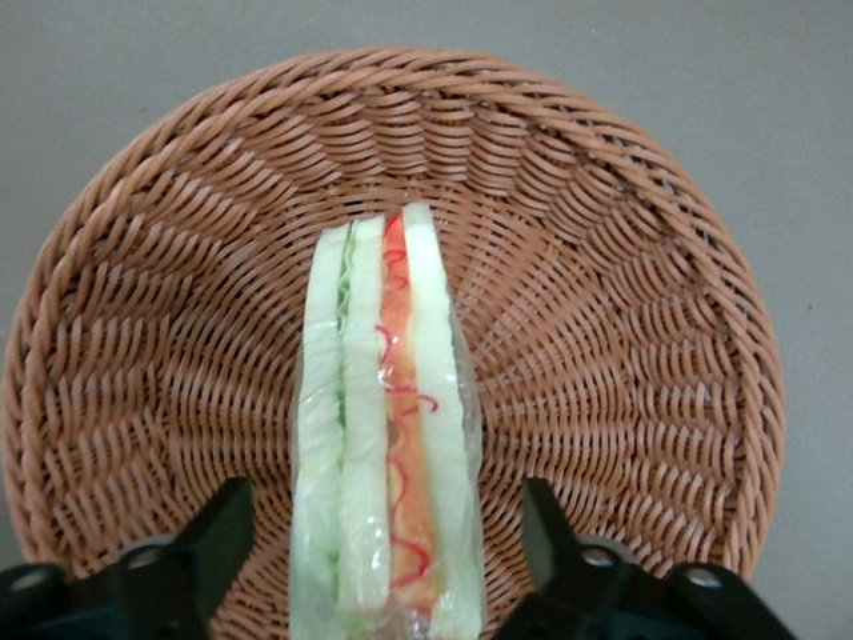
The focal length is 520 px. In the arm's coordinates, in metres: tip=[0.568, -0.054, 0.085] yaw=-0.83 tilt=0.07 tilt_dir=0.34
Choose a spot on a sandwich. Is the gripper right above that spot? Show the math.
Sandwich: pixel (387, 440)
Going straight down, the gripper lands at: (391, 492)
Offset right in the picture ≈ 0.000 m
Offset up in the picture ≈ 0.025 m
Picture right, in the arm's axes = (cos(yaw), sin(yaw)) = (cos(-0.83), sin(-0.83)) = (0.675, -0.738)
Picture up, in the arm's axes = (-sin(yaw), cos(yaw)) = (0.738, 0.675)
Move = offset right × picture right + offset up × picture up = 0.000 × (0.675, -0.738) + 0.025 × (0.738, 0.675) = (0.018, 0.017) m
Target = tip + move = (0.568, -0.054) + (0.018, 0.017) = (0.586, -0.037) m
Distance to move = √(0.018² + 0.017²) = 0.025 m
Lined up (within 0.02 m)? 0.025 ≥ 0.02, so no
